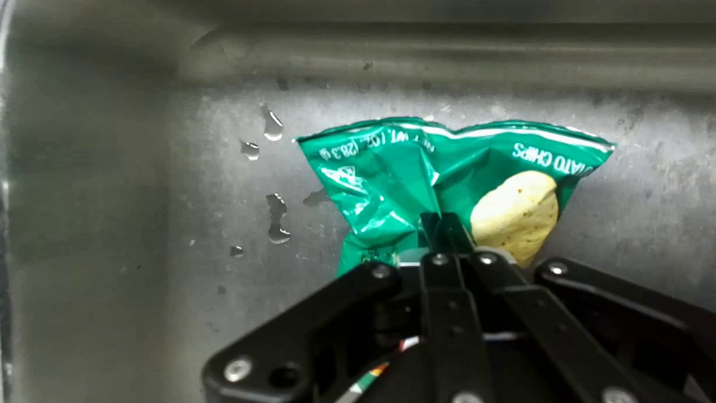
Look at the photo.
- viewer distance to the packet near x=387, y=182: 17.2 centimetres
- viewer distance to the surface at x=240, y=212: 28.2 centimetres
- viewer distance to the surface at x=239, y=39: 25.1 centimetres
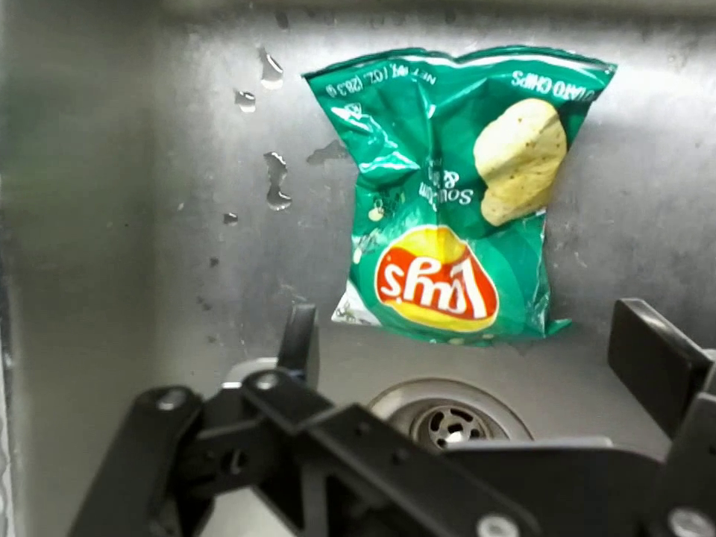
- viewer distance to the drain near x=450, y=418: 32.0 centimetres
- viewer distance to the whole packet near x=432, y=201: 23.3 centimetres
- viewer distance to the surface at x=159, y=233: 32.1 centimetres
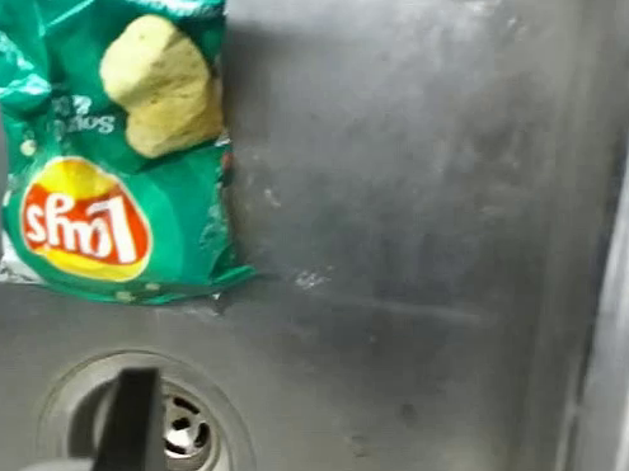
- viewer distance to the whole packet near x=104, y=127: 35.8 centimetres
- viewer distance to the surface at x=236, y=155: 40.2 centimetres
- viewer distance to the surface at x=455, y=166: 38.6 centimetres
